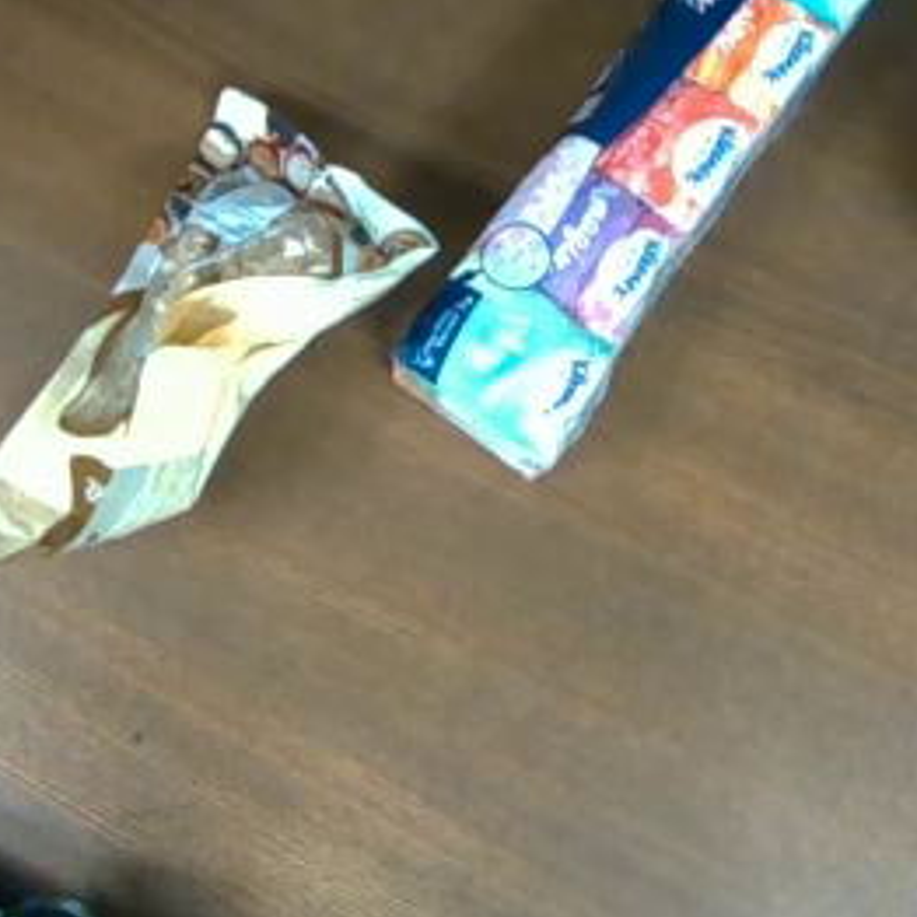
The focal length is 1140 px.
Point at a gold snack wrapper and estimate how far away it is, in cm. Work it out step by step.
Location: (281, 246)
Endpoints: (57, 551), (334, 164)
Apparent size = sqrt((334 - 57)^2 + (551 - 164)^2) = 476 px
Physical size ≈ 17.8 cm
Distance from the camera = focal length * physical size / apparent size = 1140 * 17.8 / 476 = 42.6 cm
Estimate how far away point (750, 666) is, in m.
0.458
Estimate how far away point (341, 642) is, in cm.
45.4
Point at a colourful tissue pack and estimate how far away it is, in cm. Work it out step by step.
Location: (512, 344)
Endpoints: (574, 115), (719, 213)
Apparent size = sqrt((719 - 574)^2 + (213 - 115)^2) = 175 px
Physical size ≈ 6.8 cm
Distance from the camera = focal length * physical size / apparent size = 1140 * 6.8 / 175 = 44.3 cm
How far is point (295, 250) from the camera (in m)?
0.431
